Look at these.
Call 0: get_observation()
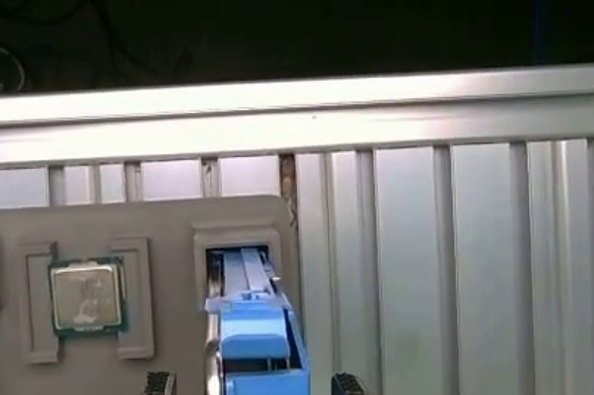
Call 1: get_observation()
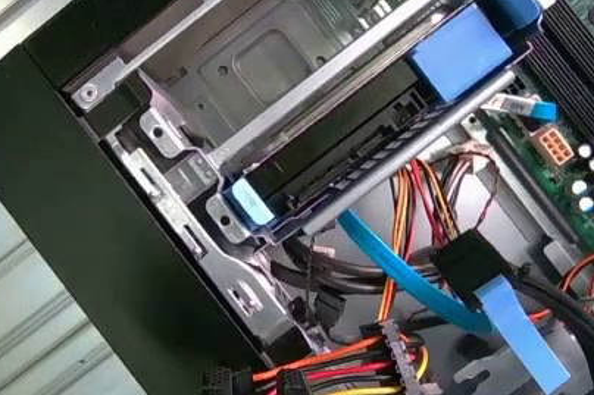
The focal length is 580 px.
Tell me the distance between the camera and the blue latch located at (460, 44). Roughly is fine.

about 18 cm

